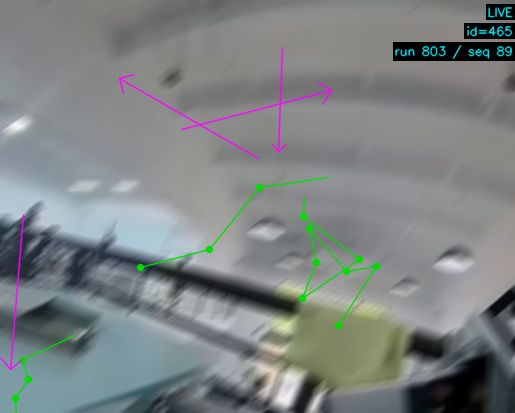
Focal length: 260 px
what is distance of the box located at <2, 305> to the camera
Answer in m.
0.32
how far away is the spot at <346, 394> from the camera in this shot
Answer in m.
0.16
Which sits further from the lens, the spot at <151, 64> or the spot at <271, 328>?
spot at <271, 328>
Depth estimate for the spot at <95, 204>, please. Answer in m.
5.48
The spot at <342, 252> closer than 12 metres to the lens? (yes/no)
yes
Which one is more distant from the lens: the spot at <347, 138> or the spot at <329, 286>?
spot at <329, 286>
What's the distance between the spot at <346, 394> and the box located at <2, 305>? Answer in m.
0.59
